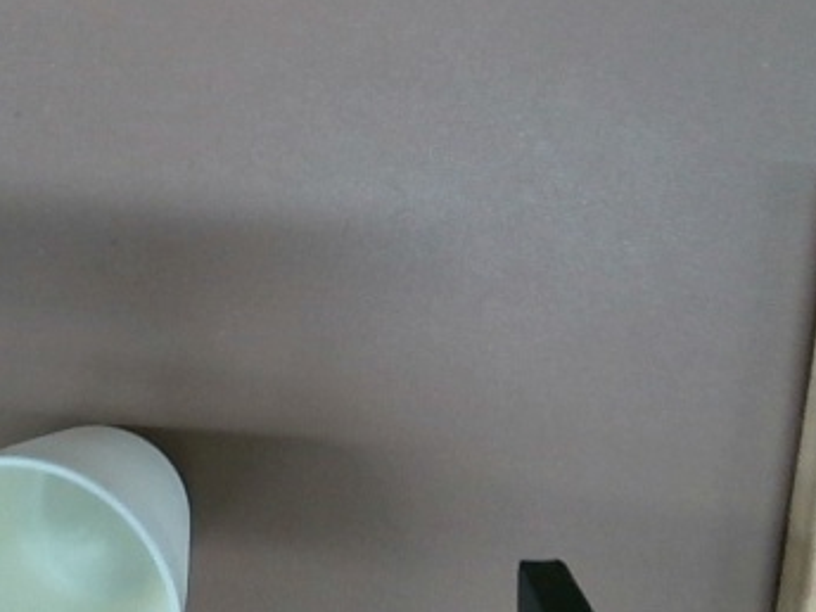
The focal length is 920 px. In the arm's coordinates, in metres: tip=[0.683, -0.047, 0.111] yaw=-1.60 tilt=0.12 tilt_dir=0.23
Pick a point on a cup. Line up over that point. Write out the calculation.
Cup: at (72, 520)
Spot straight below the gripper: (279, 438)
Gap right in the image ≈ -0.063 m
Gap up in the image ≈ -0.025 m
Image right, in the arm's axes = (cos(yaw), sin(yaw)) = (cos(-1.60), sin(-1.60)) = (-0.029, -1.000)
Image up, in the arm's axes = (-sin(yaw), cos(yaw)) = (1.000, -0.029)
Move = gap right · image right + gap up · image up = -0.063 · (-0.029, -1.000) + (-0.025) · (1.000, -0.029) = (-0.023, 0.064) m
New position = tip + move = (0.683, -0.047) + (-0.023, 0.064) = (0.660, 0.017) m
Distance to move = √((-0.023)² + 0.064²) = 0.068 m
Lined up already (within 0.02 m)? 0.068 ≥ 0.02, so no
